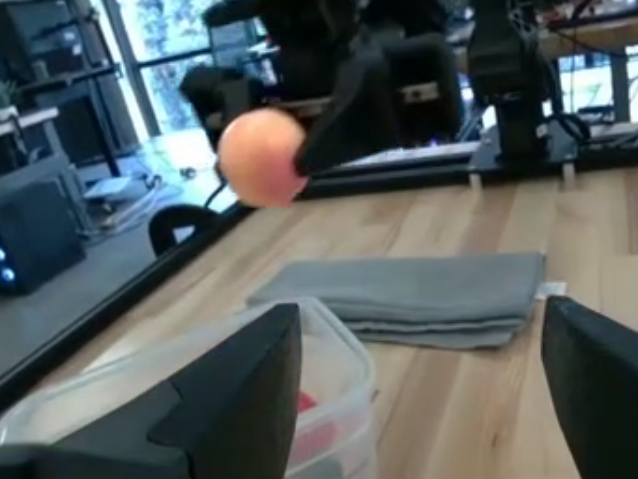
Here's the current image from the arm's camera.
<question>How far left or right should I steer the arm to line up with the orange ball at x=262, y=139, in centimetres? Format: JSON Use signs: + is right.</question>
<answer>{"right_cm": -6.4}</answer>
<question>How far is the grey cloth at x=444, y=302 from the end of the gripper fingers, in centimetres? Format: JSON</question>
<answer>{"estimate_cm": 36.8}</answer>
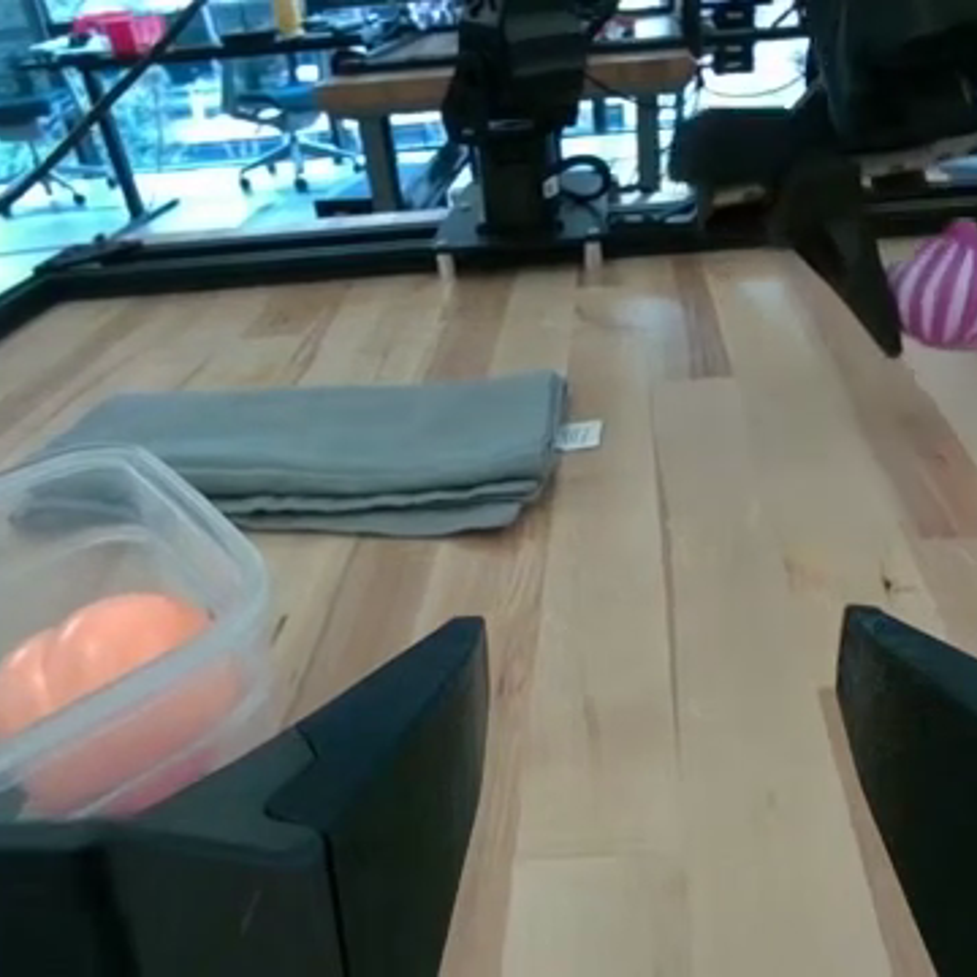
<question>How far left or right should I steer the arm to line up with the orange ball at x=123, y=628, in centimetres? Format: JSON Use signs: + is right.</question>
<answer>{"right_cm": -11.6}</answer>
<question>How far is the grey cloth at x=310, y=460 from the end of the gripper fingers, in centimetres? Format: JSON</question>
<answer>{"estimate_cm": 31.2}</answer>
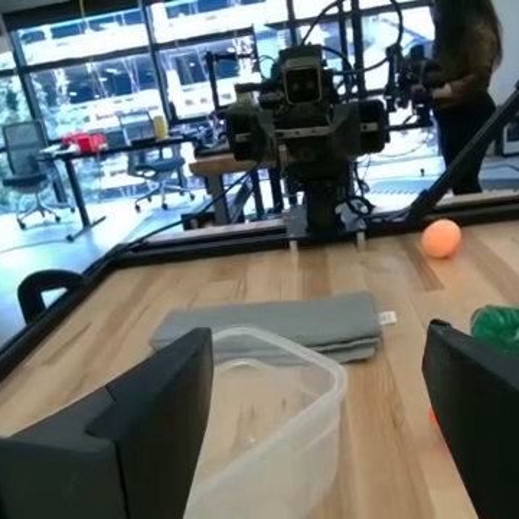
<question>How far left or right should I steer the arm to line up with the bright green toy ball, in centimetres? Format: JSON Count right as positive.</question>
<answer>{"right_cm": 18.4}</answer>
